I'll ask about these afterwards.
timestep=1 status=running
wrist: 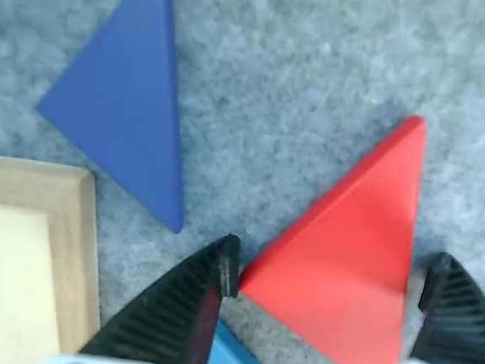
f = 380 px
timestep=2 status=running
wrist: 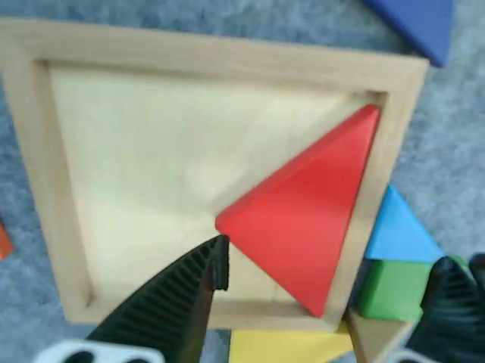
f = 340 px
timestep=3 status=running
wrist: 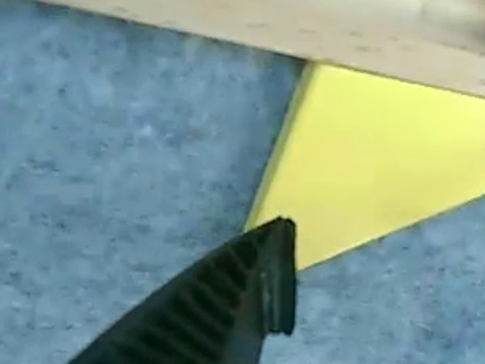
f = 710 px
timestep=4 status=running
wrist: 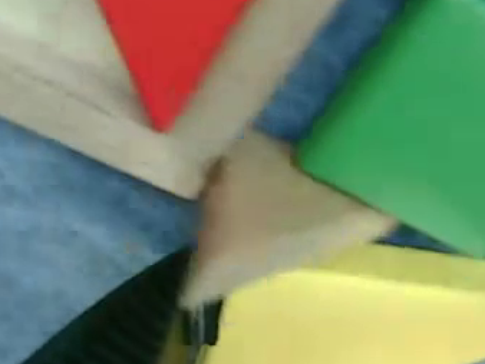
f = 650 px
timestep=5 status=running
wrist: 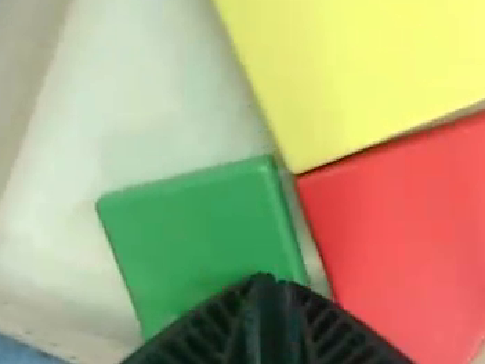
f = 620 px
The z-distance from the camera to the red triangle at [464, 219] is 4.5 in.
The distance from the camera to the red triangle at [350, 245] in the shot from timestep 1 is 4.1 in.
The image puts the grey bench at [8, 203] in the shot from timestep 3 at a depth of 6.3 in.
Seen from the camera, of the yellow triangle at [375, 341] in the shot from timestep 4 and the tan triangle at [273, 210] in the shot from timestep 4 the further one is the yellow triangle.
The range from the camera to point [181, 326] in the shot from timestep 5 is 4.2 in.
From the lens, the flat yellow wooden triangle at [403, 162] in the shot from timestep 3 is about 5.6 in away.
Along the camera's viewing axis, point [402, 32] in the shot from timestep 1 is 3.5 in out.
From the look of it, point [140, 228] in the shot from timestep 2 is 5.2 in from the camera.
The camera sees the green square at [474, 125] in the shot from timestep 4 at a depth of 3.5 in.
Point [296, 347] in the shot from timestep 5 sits 4.3 in from the camera.
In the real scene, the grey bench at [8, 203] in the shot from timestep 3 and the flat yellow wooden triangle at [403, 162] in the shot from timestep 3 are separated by 3.3 in, point to point.
